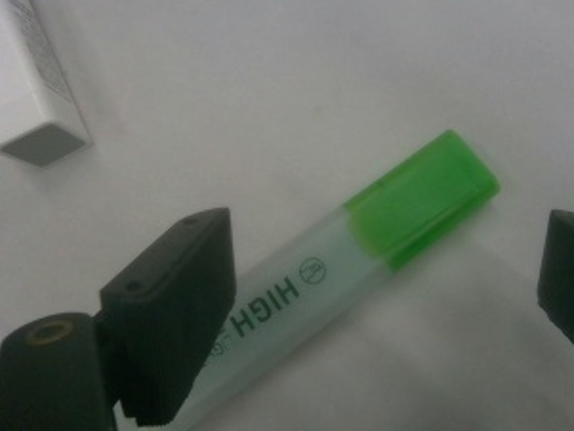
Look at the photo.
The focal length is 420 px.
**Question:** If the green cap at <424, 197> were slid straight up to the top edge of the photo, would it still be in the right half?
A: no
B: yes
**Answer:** B

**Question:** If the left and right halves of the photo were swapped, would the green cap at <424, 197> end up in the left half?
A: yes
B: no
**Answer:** A

